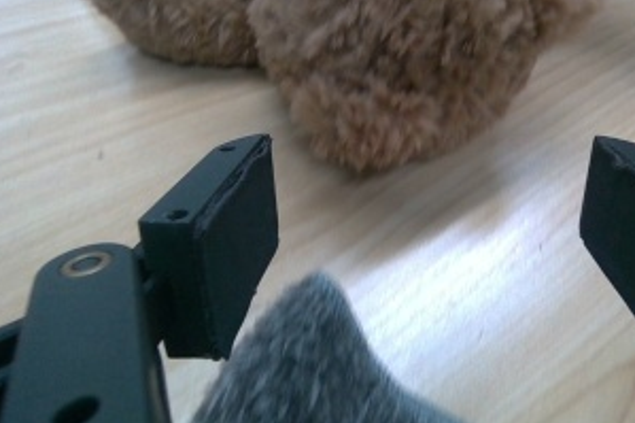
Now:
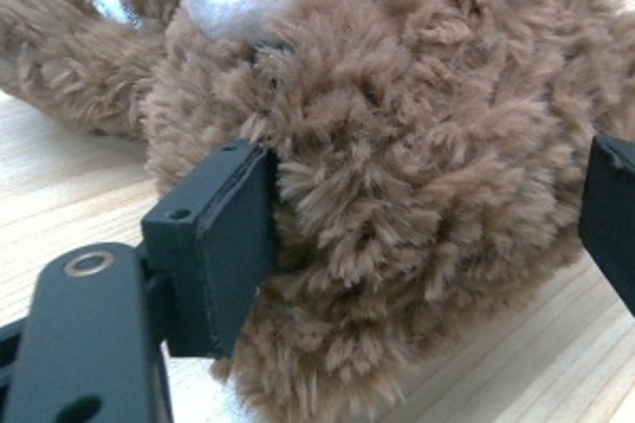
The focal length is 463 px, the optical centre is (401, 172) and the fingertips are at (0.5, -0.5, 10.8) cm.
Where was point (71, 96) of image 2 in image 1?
[180, 30]
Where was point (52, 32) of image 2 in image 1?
out of view
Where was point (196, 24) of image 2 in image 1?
out of view
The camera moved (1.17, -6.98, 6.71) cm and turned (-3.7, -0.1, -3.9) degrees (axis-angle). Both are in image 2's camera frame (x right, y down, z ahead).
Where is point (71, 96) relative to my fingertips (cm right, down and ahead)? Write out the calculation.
Same point in image 1: (180, 30)
Lens distortion: small
Corrected for the turn = (180, 30) rotated by (3.7, 0.1, 3.9) degrees = (187, -18)
Disparity in x = 187 - 71 = 116 px
Pixels from centre = 187 - 401 = -214 px
Depth = (focal length * move right - pixels from centre * move ahead) / disparity = (463 * 1.17 - (-214) * 6.71) / 116 = (541.71 - (-1435.94)) / 116 = 1977.65 / 116 = 17.0 cm
Right of the camera ~ -12.3 cm
Down from the camera ~ -2.8 cm
From the fingertips = (right, down, depth) - fingertips = (-12.3, -2.8, 17.0) - (0.5, -0.5, 10.8) = (-12.8, -2.3, 6.2) cm
Would the fingertips close on that exact spot? no
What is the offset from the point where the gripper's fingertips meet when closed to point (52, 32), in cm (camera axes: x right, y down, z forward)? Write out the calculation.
Same point in image 1: out of view, so can't triangulate
Depth ~ 16.1 cm
Right of the camera ~ -12.3 cm
Down from the camera ~ -4.9 cm
From the fingertips = (right, down, depth) - fingertips = (-12.3, -4.9, 16.1) - (0.5, -0.5, 10.8) = (-12.8, -4.4, 5.3) cm
Would the fingertips close on that exact spot? no
